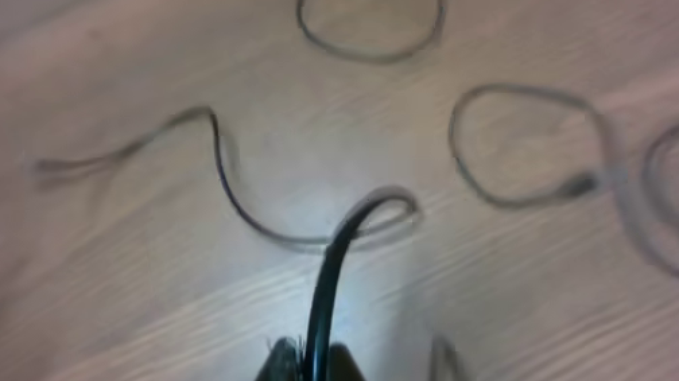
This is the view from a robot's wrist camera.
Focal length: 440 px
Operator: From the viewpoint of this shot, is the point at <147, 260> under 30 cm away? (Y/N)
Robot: N
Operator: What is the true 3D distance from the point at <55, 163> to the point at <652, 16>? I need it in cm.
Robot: Approximately 62.9 cm.
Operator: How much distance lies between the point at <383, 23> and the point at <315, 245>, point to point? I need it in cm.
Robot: Just about 24.6 cm.
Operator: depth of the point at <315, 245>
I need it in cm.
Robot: That's 40.6 cm.
